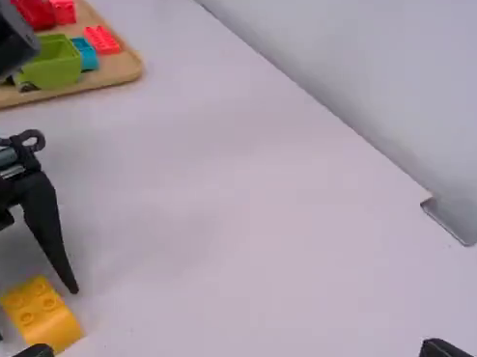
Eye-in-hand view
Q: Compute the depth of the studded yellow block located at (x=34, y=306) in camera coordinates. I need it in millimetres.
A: 255 millimetres.
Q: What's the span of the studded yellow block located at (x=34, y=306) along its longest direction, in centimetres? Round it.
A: 6 centimetres.
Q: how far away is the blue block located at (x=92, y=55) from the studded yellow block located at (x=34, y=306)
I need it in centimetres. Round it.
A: 36 centimetres.
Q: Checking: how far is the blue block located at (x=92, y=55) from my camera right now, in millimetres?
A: 480 millimetres.
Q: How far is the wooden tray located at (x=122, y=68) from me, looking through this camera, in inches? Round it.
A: 20 inches.
